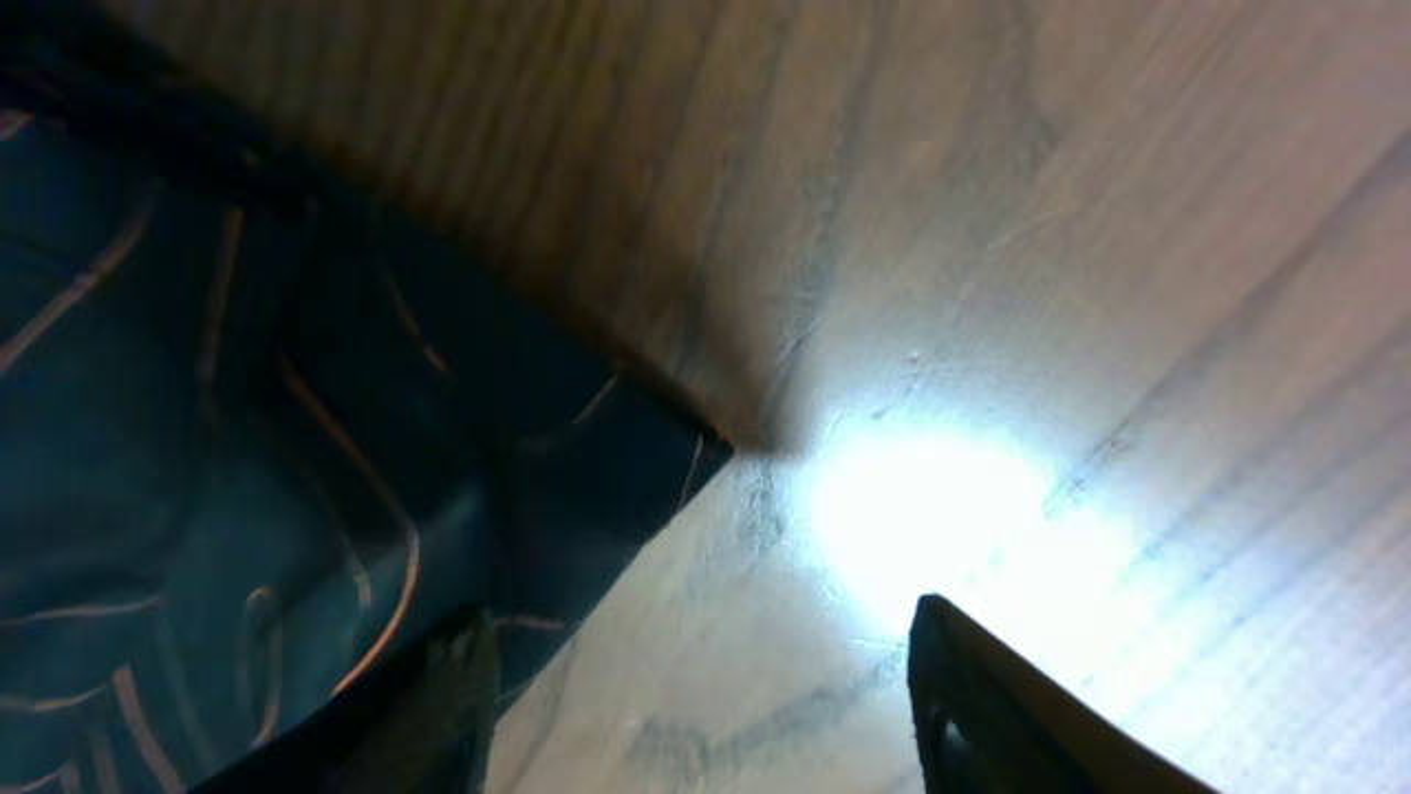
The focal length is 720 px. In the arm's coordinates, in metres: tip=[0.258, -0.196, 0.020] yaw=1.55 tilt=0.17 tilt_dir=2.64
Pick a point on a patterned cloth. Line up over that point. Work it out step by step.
Patterned cloth: at (325, 453)
Where the gripper would land: (684, 545)
Error right in the picture ~ -0.056 m
Error up in the picture ~ 0.020 m
Picture right, in the arm's axes = (cos(yaw), sin(yaw)) = (cos(1.55), sin(1.55)) = (0.021, 1.000)
Picture up, in the arm's axes = (-sin(yaw), cos(yaw)) = (-1.000, 0.021)
Move = error right * picture right + error up * picture up = -0.056 * (0.021, 1.000) + 0.020 * (-1.000, 0.021) = (-0.021, -0.056) m
New position = tip + move = (0.258, -0.196) + (-0.021, -0.056) = (0.237, -0.252) m
Length of the move = sqrt((-0.021)**2 + (-0.056)**2) = 0.060 m
Already lined up (within 0.02 m)? 0.060 >= 0.02, so no
